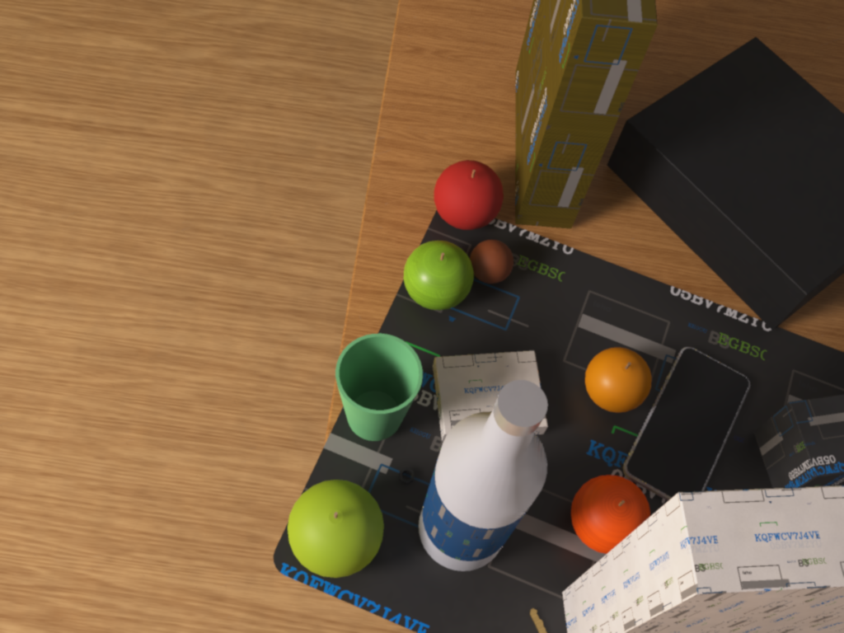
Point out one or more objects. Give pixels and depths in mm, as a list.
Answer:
- box (572, 98): 800 mm
- cup (377, 384): 870 mm

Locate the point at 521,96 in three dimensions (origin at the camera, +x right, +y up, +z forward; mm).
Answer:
(105, 232, 1008)

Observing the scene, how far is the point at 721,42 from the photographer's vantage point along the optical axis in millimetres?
1117

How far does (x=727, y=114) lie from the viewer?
966mm

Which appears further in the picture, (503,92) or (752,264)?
(503,92)

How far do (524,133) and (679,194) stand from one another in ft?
0.544

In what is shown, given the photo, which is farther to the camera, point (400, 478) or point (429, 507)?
point (400, 478)

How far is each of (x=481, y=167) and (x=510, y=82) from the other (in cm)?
17.9

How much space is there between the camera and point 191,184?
6.263ft

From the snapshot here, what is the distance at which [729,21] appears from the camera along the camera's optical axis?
3.717 feet

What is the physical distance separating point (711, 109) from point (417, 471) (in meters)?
0.473

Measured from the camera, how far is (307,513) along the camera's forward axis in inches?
29.98

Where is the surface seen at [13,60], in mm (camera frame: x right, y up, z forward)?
(-861, 539, 2008)

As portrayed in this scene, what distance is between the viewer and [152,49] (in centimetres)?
205.2

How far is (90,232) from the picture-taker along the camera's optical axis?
184.1 cm

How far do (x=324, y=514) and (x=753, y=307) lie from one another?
1.582ft

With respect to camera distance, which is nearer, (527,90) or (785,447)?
(785,447)

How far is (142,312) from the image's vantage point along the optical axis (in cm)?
177.6
